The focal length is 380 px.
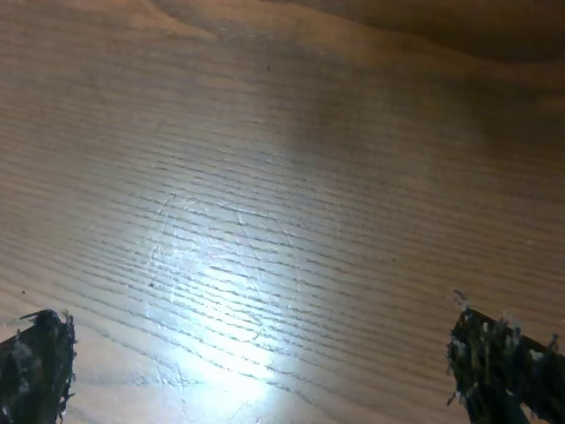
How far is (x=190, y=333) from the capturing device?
0.208 meters

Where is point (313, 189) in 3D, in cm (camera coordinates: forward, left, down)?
(18.2, -1.4, -1.1)

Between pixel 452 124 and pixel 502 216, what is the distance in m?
0.046

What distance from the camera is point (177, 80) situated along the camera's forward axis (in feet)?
0.584

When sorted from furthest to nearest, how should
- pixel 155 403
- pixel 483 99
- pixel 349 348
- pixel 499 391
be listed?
pixel 155 403, pixel 349 348, pixel 483 99, pixel 499 391

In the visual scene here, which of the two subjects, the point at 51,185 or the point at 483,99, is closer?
the point at 483,99

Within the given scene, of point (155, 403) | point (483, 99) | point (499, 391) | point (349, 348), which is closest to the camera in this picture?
point (499, 391)

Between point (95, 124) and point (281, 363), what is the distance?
0.159 meters

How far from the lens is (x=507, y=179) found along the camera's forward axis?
171 millimetres

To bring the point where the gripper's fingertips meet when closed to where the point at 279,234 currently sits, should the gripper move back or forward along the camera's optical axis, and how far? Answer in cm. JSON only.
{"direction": "forward", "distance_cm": 9.4}

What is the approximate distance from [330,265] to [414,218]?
0.045 metres

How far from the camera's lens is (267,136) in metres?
0.179

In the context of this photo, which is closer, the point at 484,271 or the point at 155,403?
the point at 484,271

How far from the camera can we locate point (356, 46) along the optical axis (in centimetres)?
16.6

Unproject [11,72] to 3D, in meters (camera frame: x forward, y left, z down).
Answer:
(0.187, 0.142, -0.073)

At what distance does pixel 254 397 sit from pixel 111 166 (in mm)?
148

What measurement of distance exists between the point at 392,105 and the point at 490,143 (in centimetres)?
4.4

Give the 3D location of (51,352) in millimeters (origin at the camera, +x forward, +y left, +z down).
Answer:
(82, 53, 32)

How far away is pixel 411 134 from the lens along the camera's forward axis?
6.73 inches

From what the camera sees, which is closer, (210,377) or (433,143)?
(433,143)

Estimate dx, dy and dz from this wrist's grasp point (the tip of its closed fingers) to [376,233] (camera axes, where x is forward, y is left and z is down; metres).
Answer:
(0.088, -0.051, -0.024)

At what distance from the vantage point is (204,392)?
8.50 inches

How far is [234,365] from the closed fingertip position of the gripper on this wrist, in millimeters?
126

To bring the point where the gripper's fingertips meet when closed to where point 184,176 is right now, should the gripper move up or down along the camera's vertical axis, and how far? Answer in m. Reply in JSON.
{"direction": "up", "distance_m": 0.052}

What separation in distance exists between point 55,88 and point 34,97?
1.4 centimetres

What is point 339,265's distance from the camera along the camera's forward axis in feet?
0.619

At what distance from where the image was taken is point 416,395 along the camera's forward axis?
19.9cm
